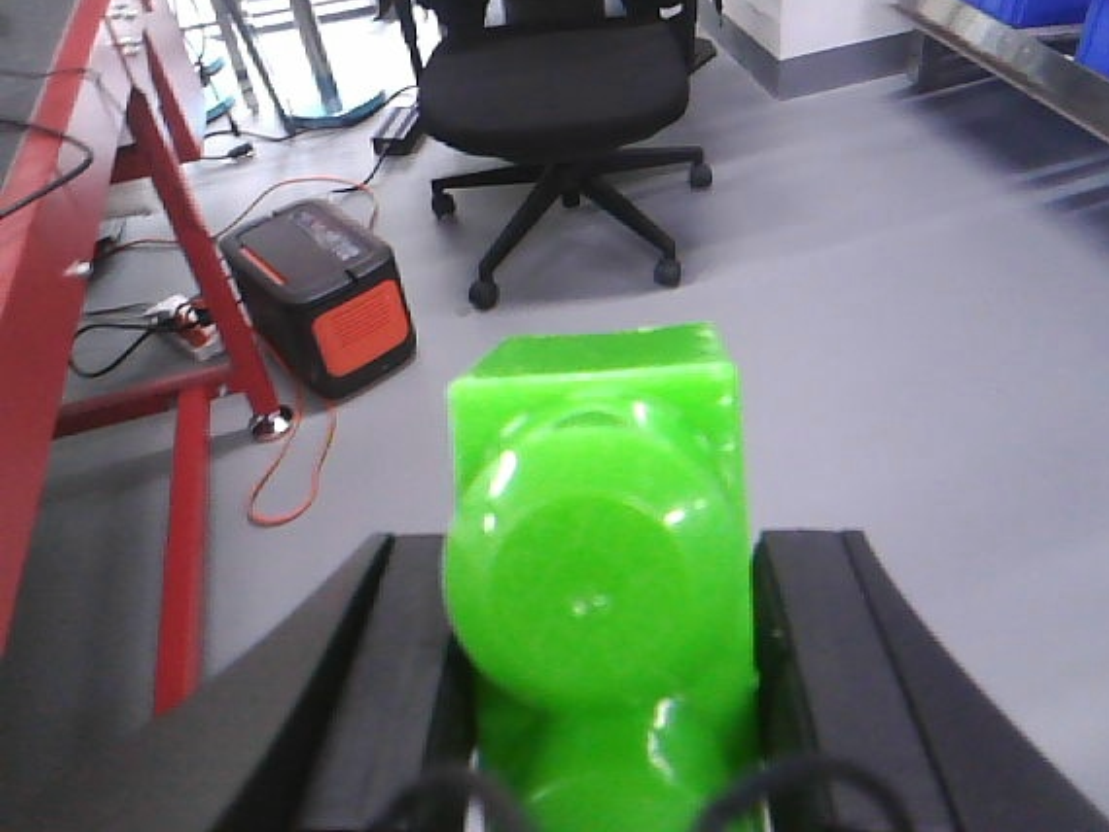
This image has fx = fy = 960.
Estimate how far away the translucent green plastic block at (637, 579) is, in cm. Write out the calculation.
Real size: about 2.9 cm
Endpoints: (446, 588), (748, 575)
Size in the image = sqrt((748 - 446)^2 + (588 - 575)^2) = 302 px
Depth = focal length * real size / size in the image = 960 * 2.9 / 302 = 9.2 cm
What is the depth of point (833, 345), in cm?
175.2
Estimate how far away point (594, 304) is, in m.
1.904
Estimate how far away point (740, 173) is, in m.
2.228
